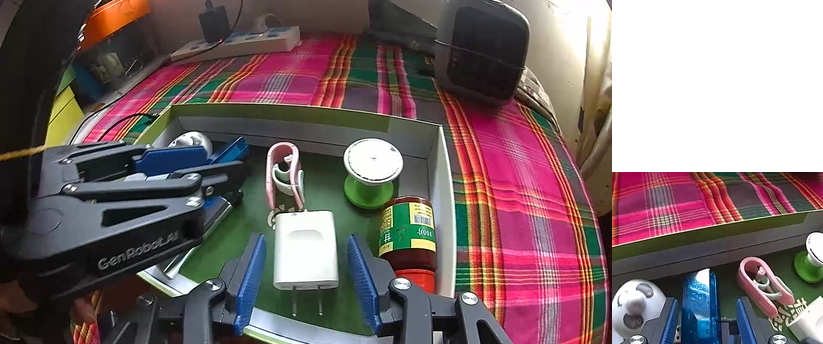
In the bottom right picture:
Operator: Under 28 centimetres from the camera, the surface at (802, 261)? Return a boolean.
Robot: True
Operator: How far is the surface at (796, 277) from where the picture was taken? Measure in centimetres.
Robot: ~16.3 centimetres
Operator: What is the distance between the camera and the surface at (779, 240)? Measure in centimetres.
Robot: ~17.5 centimetres
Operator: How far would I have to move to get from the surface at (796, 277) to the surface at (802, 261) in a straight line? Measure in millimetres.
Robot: ~16 millimetres
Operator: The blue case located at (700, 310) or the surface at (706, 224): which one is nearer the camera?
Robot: The blue case located at (700, 310)
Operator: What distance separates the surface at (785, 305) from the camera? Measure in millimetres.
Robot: ~147 millimetres
